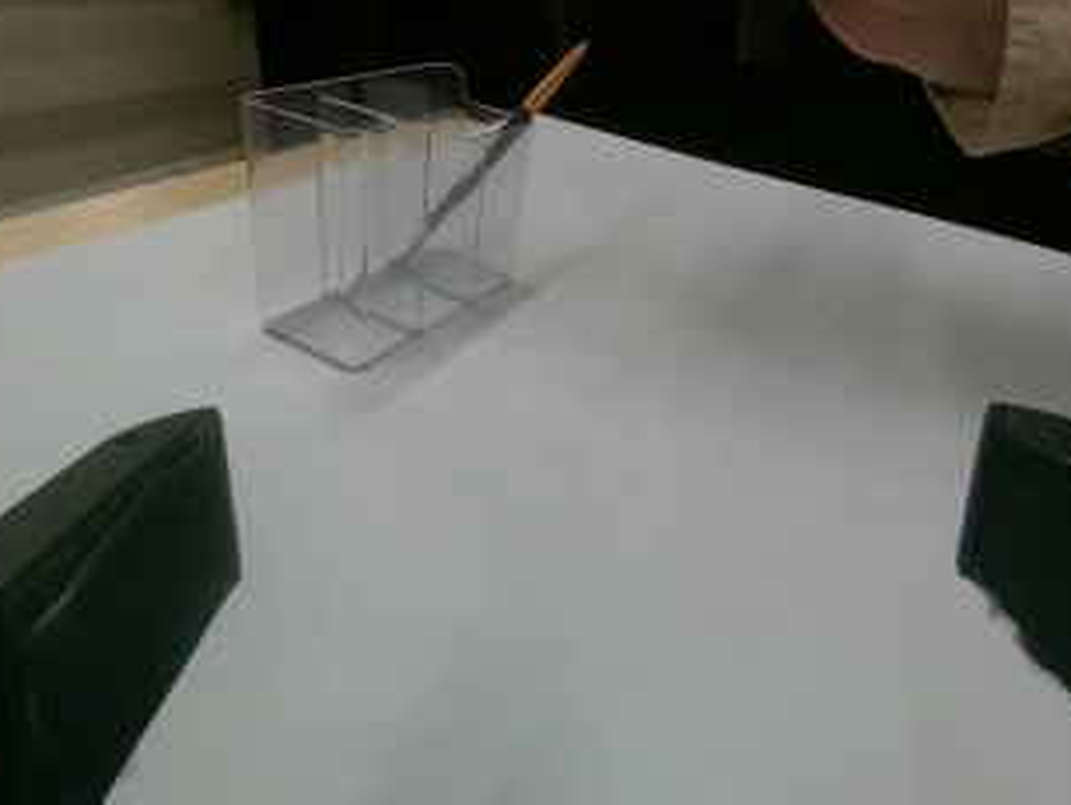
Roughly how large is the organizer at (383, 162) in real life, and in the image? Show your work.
Real size ≈ 12.4 cm
Edge pixels: (381, 76), (407, 341)
Size in pixels = sqrt((407 - 381)^2 + (341 - 76)^2) = 266 px
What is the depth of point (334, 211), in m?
0.28
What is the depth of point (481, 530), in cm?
24.8
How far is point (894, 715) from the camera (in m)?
0.21
